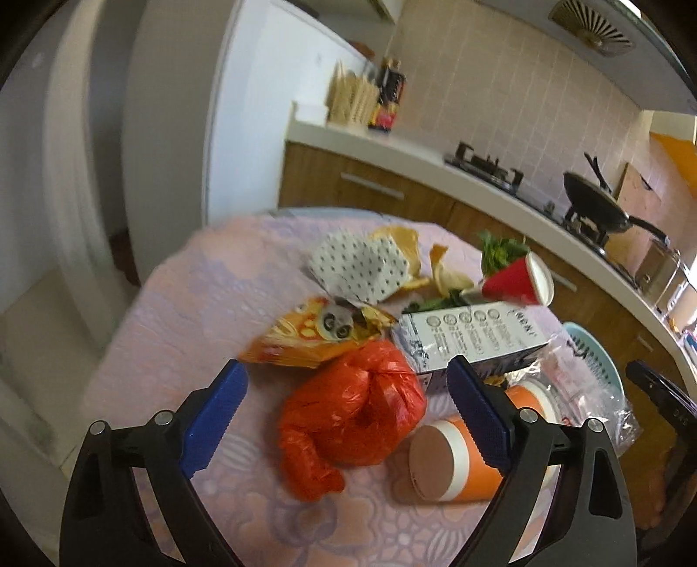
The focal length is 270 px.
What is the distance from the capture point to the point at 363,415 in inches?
5.40

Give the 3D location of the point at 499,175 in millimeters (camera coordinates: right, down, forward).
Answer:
(441, -330, 640)

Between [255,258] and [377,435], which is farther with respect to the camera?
[255,258]

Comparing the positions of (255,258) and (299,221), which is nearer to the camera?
(255,258)

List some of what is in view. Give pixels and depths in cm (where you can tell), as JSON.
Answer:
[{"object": "orange snack wrapper", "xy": [314, 336]}, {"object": "orange paper cup", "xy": [453, 462], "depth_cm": 11.3}, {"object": "clear plastic bag", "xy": [588, 393]}, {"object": "knotted red plastic bag", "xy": [353, 410], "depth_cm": 13.2}, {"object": "tipped red cup", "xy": [519, 281], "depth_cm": 20.5}, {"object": "dotted napkin", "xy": [362, 266], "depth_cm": 25.0}]

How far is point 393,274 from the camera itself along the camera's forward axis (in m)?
0.243

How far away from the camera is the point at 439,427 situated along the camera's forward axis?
13.2cm

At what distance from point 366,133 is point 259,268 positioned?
1.658 feet

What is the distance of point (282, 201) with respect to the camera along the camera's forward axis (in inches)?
25.03

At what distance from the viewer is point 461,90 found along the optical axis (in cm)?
75.5

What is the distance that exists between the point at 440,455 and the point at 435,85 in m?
1.140

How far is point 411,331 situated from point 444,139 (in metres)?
1.002

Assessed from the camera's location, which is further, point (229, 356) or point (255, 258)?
point (255, 258)

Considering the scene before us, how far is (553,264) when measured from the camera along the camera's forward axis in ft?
1.563

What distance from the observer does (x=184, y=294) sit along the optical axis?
209 mm

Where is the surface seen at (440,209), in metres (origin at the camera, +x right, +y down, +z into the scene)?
(0.192, -0.167, 0.520)

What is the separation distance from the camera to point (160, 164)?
37.8 cm

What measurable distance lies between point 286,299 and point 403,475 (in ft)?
0.580
